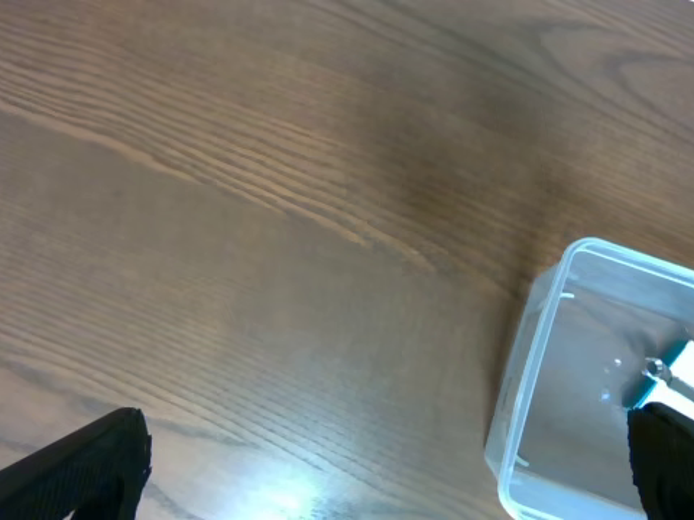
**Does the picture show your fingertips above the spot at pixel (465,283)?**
No.

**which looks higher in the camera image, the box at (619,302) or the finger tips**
The box at (619,302) is higher in the camera image.

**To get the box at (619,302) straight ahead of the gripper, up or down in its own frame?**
It's down.

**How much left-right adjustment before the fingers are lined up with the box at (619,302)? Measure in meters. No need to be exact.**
0.18 meters to the right or so.

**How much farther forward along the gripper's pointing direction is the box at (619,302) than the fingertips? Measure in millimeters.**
That'd be 275 millimeters.

